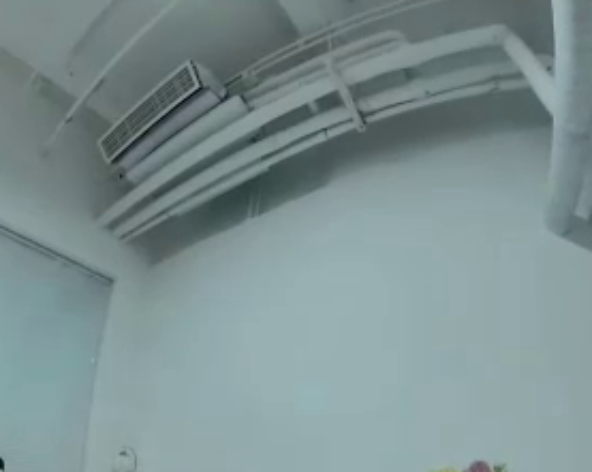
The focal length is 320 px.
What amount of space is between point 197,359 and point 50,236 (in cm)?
137.1

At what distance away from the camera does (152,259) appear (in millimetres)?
2676

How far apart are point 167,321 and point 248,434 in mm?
1103

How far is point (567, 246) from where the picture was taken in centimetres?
111.5

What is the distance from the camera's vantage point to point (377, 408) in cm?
110.1

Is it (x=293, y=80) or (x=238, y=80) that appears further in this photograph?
(x=238, y=80)

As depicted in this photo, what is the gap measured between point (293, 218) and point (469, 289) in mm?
1083

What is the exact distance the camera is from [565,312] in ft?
3.21

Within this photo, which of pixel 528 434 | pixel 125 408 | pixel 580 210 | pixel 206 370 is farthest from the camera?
pixel 125 408

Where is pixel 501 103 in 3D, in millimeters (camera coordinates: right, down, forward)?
(1117, -814, 1727)

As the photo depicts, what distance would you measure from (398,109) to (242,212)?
3.877 feet

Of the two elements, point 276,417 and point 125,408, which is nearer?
point 276,417

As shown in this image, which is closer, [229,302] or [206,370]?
[206,370]

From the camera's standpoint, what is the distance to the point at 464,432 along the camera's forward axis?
2.949 feet

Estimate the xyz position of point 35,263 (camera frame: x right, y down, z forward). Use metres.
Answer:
(-1.688, 0.056, 1.819)

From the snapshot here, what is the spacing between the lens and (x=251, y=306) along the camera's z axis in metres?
1.76

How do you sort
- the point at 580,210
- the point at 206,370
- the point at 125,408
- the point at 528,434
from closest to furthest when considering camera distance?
the point at 528,434 < the point at 580,210 < the point at 206,370 < the point at 125,408

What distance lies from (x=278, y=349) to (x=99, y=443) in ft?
4.64

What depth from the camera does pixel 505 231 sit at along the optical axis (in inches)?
50.58

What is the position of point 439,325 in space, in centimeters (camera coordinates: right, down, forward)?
(57.2, 32.6, 118.7)

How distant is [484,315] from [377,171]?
1.01 metres

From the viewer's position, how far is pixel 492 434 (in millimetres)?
850

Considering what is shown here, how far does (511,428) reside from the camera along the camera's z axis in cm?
83.4
